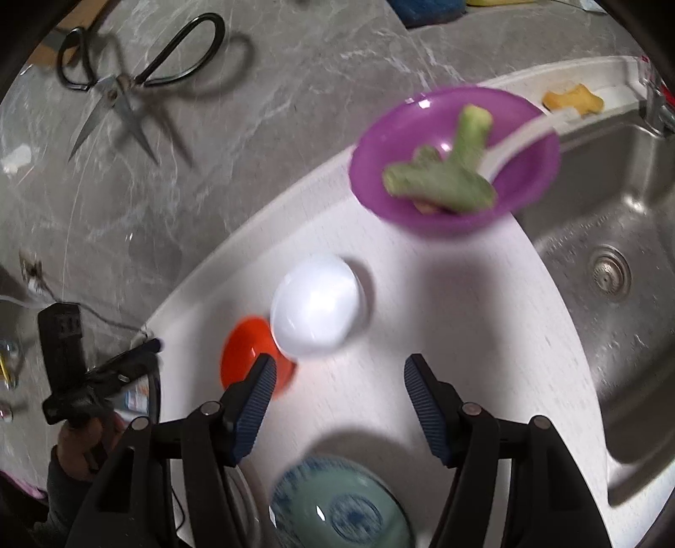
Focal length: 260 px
Estimate the camera's range to the blue bowl at (338, 506). Report lengths in cm.
18.4 cm
Estimate the camera's range to the surface at (440, 269). Report lengths in cm.
23.4 cm
Estimate the camera's range to the surface at (225, 85). Report lengths in cm.
19.3 cm
